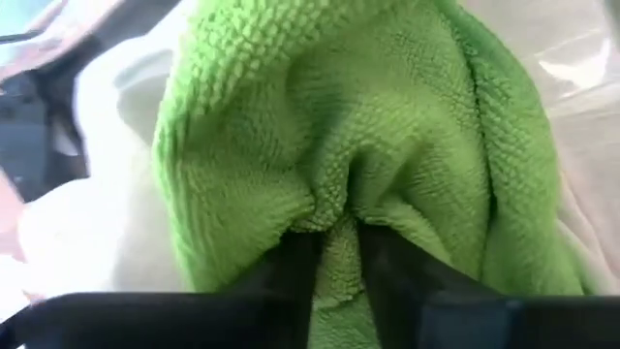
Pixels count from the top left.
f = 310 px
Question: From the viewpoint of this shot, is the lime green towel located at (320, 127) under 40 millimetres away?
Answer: No

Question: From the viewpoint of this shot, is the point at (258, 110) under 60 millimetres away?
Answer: No

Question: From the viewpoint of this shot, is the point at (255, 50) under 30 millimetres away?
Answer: No

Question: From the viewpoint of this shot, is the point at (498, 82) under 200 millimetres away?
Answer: Yes

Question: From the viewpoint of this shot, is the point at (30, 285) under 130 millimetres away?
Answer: No

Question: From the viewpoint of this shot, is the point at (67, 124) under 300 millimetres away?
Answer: Yes

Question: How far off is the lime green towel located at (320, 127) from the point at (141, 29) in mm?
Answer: roughly 122 millimetres

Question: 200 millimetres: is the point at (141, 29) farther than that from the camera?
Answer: No

